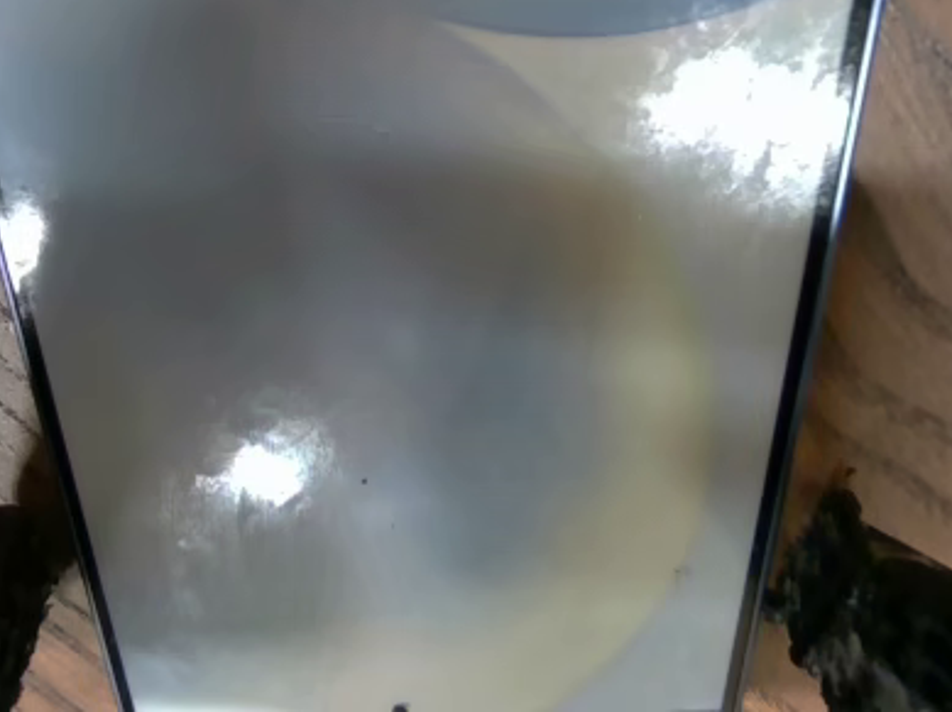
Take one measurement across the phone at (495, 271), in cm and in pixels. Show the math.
Physical size: about 7.8 cm
Edges: (6, 271), (821, 271)
Size in the image = 821 - 6 = 815 px
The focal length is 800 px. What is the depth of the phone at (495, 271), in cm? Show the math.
Distance = focal length * physical size / size in the image = 800 * 7.8 / 815 = 7.7 cm
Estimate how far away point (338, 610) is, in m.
0.09
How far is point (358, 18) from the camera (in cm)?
6.4
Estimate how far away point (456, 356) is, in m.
0.07
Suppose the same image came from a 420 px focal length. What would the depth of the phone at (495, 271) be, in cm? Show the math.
Distance = focal length * physical size / size in the image = 420 * 7.8 / 815 = 4.0 cm
